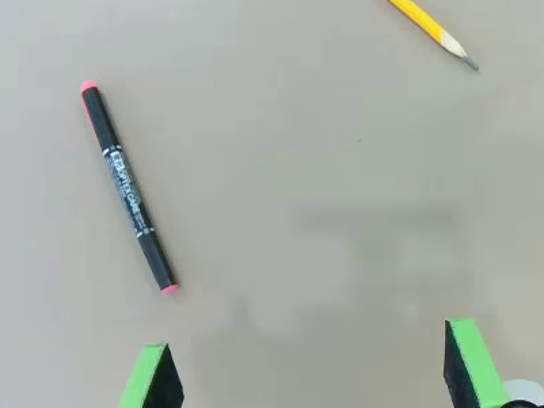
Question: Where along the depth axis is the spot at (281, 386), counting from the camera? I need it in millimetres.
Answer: Measured from the camera, the spot at (281, 386) is 245 mm away.

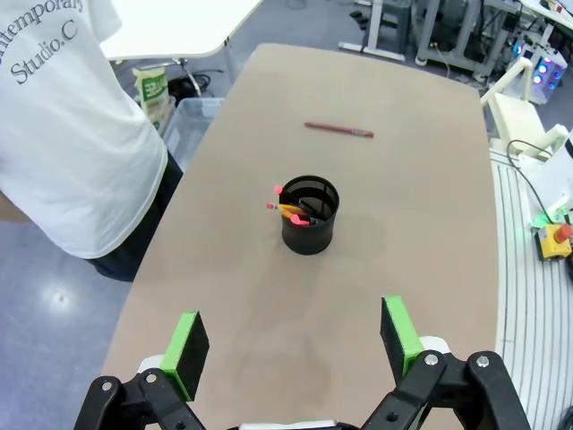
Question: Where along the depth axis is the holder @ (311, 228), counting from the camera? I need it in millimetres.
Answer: Measured from the camera, the holder @ (311, 228) is 426 mm away.

